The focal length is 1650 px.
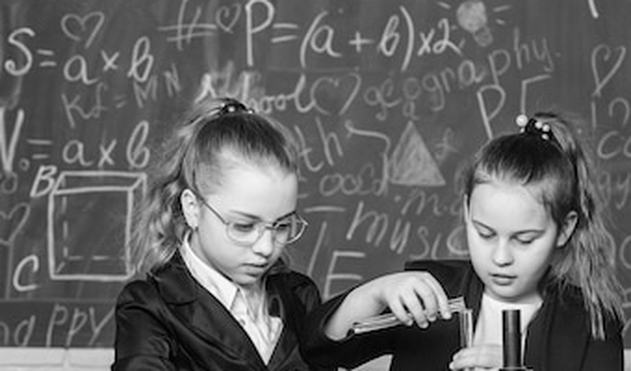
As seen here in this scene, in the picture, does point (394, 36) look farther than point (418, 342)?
Yes

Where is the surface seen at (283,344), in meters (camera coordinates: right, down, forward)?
(-0.05, 0.25, 2.59)

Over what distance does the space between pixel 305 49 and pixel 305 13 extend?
86 mm

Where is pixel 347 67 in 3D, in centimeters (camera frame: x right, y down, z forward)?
(8, -29, 404)

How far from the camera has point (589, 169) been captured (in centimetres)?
261

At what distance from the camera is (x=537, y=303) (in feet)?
8.49

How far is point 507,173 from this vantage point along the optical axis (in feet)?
8.27

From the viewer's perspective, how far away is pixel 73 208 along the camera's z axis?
404cm

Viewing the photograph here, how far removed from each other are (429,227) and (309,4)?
24.3 inches

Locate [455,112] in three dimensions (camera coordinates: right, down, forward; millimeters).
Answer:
(340, -178, 4024)

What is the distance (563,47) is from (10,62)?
136 cm

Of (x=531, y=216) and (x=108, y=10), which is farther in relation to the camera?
(x=108, y=10)

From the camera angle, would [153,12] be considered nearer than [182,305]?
No

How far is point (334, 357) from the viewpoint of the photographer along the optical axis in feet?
8.58

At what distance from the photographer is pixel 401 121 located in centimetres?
403

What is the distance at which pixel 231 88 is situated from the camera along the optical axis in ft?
13.2

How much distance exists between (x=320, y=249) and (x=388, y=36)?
1.79ft

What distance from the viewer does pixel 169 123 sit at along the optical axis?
4028 mm

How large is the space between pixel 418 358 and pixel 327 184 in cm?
141

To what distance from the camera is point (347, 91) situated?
4035 millimetres

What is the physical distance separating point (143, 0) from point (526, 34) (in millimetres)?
938
